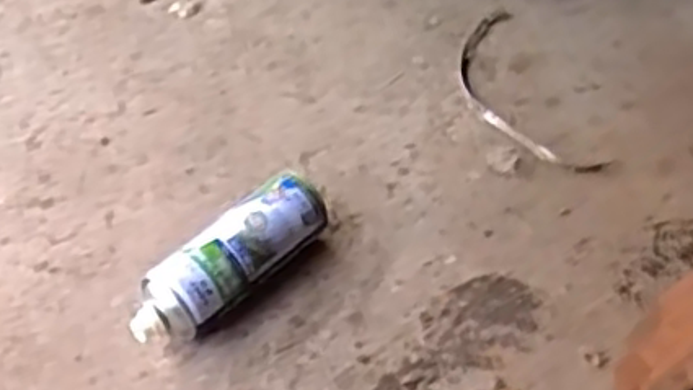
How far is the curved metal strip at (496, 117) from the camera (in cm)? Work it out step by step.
Endpoints: (488, 14), (595, 173)
Physical span ≈ 20.9 cm
Span in pixels = sqrt((595 - 488)^2 + (173 - 14)^2) = 192 px
Focal length ≈ 940 px
Depth = focal length * physical span / span in pixels = 940 * 20.9 / 192 = 102.3 cm
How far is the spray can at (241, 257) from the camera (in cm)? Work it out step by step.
Endpoints: (131, 334), (318, 190)
Physical span ≈ 20.0 cm
Span in pixels = sqrt((318 - 131)^2 + (334 - 190)^2) = 236 px
Depth = focal length * physical span / span in pixels = 940 * 20.0 / 236 = 79.7 cm
